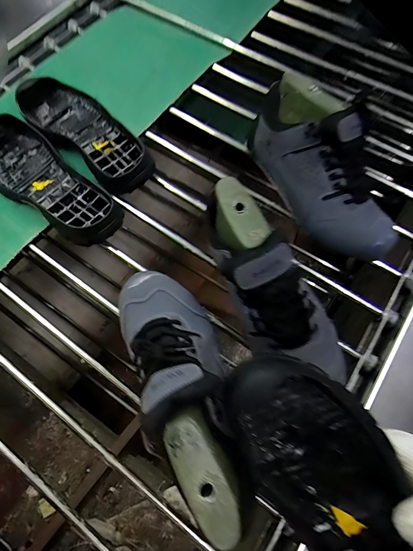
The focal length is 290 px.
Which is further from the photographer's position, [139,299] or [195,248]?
[195,248]

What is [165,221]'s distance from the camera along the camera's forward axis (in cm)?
87.1

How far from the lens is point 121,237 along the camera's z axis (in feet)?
2.676

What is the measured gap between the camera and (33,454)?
0.524 metres

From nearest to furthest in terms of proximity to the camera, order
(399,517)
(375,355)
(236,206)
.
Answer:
(399,517) < (236,206) < (375,355)

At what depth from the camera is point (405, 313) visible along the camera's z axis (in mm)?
408

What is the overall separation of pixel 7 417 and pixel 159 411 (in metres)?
0.468

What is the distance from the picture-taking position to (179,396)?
23.9 cm

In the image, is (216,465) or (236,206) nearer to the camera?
(216,465)

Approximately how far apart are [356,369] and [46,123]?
63.6 centimetres

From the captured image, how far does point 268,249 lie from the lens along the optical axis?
0.949ft

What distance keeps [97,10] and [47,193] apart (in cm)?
48.0

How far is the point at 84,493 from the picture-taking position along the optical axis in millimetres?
506

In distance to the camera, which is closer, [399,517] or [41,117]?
[399,517]

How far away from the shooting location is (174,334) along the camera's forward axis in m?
0.311

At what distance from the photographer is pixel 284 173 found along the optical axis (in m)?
0.432

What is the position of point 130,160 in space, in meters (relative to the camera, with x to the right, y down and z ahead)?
(-0.123, -0.183, 0.479)

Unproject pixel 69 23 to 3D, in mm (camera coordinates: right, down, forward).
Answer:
(-288, -526, 637)

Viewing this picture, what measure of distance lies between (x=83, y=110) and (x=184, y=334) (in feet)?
1.537

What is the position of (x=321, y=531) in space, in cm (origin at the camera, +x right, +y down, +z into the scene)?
(10.1, 22.5, 25.1)

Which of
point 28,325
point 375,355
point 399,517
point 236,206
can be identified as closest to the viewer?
point 399,517

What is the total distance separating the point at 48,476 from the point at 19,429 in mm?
103

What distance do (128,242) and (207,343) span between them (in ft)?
1.827
